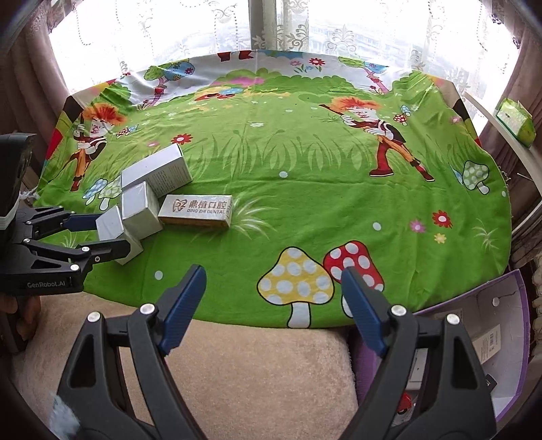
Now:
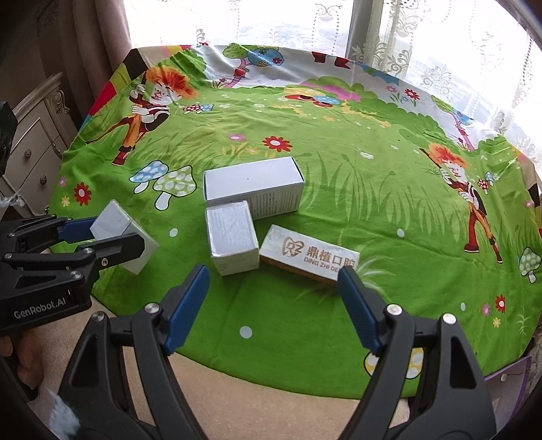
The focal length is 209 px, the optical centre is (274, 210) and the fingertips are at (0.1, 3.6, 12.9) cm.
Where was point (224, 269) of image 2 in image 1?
[136, 233]
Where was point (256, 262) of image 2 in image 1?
[157, 222]
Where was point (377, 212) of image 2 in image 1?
[261, 164]
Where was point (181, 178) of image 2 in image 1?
[115, 185]
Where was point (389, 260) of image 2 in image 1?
[270, 198]
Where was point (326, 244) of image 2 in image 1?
[205, 196]
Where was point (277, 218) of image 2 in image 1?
[177, 190]
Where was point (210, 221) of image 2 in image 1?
[123, 201]
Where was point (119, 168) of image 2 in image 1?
[75, 192]
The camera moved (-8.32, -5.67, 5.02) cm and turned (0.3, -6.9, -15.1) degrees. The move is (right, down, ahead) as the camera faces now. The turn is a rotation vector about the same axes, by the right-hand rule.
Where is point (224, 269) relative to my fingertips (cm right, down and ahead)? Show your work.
Match in image 1: (136, 233)
Lens distortion: too large to triangulate
Estimated depth ≈ 14.9 cm
Right of the camera ≈ -3.7 cm
Down from the camera ≈ 4.4 cm
Offset = (right, down, depth) − fingertips = (-3.7, 4.4, 14.9) − (0.1, 3.6, 12.9) = (-3.8, 0.8, 2.0) cm
Between the fingers? no
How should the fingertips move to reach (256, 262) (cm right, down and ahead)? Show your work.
Match in image 1: (157, 222)
Lens distortion: too large to triangulate
Estimated depth ≈ 15.6 cm
Right of the camera = (x − centre x) × depth ÷ focal length = (256 − 274) × 15.6 ÷ 209 = -1.3 cm
Down from the camera = (y − centre y) × depth ÷ focal length = (262 − 210) × 15.6 ÷ 209 = 3.9 cm
Offset = (right, down, depth) − fingertips = (-1.3, 3.9, 15.6) − (0.1, 3.6, 12.9) = (-1.4, 0.3, 2.7) cm
Between the fingers? no
